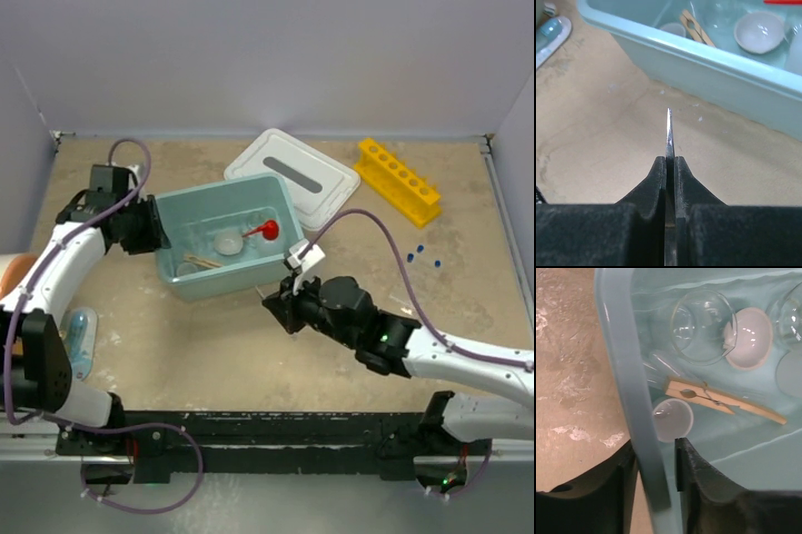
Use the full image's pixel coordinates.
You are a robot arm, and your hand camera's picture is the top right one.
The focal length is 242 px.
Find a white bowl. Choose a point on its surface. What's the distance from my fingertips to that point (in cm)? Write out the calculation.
Where the fingertips would meet: pixel (671, 161), depth ≈ 15.0 cm
White bowl: pixel (760, 31), depth ≈ 34.2 cm
Forward = object depth - fingertip depth = 34.2 - 15.0 = 19.2 cm
Right of the fingertips ≈ 12.5 cm
Down from the fingertips ≈ -16.5 cm
Distance = sqrt(forward^2 + right^2 + down^2) = sqrt(19.2^2 + 12.5^2 + (-16.5)^2) = 28.2 cm
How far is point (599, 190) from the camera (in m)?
0.32
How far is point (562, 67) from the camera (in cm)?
41.4
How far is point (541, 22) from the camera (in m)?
0.45
